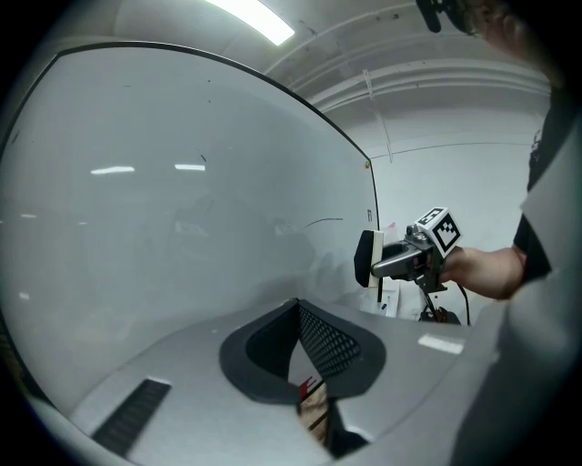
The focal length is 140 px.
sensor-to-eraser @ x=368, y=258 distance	9 inches
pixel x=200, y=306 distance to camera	6 inches
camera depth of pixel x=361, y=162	23 inches
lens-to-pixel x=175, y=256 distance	5 inches
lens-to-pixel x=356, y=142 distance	58 inches
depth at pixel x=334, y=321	3 inches
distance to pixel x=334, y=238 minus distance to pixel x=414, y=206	-30 inches
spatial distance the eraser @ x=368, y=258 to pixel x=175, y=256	12 inches
